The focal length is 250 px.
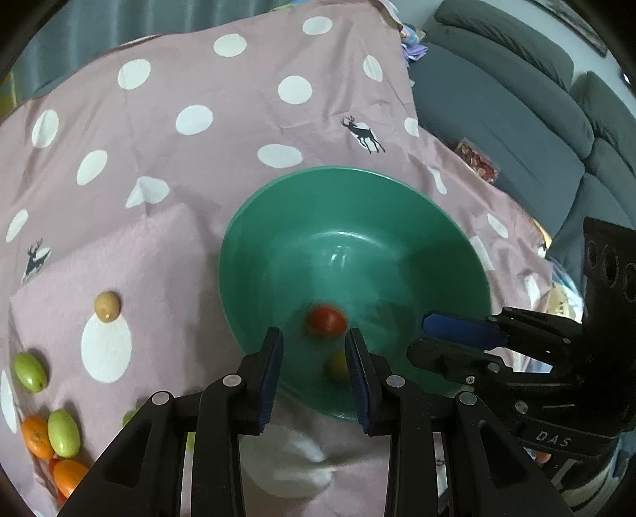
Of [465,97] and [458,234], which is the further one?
[465,97]

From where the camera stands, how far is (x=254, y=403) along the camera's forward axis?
0.070 m

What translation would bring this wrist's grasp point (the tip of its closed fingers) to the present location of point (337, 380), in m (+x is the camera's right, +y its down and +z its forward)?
(0.016, 0.046, 0.038)

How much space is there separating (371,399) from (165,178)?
339mm

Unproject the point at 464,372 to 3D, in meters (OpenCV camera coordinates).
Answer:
(0.072, 0.049, 0.096)

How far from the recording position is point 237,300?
0.496 feet

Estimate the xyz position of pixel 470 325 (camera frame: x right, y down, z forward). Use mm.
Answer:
(97, 34, 130)

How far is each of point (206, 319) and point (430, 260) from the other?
218 millimetres

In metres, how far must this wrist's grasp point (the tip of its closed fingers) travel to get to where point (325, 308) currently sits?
0.062

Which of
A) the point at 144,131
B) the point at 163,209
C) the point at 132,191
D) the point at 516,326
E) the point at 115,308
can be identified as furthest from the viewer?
the point at 144,131

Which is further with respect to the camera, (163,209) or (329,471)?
(163,209)

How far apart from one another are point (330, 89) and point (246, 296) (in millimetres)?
447

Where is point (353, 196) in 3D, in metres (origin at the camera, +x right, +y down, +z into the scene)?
(0.039, -0.076, 0.238)

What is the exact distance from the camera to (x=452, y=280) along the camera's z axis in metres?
0.208

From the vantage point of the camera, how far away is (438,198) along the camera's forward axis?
38.8 cm

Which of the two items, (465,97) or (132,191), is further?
(465,97)

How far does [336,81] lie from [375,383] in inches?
20.65

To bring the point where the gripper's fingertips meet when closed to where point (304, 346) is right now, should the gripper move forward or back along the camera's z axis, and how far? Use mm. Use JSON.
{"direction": "forward", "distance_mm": 59}

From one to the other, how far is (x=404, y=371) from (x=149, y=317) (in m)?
0.225

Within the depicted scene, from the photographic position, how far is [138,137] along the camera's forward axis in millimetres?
286

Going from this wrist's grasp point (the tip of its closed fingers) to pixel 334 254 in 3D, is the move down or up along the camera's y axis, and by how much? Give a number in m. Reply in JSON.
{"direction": "up", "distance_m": 0.052}

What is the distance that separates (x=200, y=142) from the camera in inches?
12.70

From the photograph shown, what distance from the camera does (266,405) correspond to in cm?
7.4

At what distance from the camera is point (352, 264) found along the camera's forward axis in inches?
9.90

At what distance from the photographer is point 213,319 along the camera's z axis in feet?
0.554

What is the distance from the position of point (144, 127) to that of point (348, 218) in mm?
383

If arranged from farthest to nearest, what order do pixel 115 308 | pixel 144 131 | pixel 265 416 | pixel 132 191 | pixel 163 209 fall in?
1. pixel 144 131
2. pixel 132 191
3. pixel 163 209
4. pixel 115 308
5. pixel 265 416
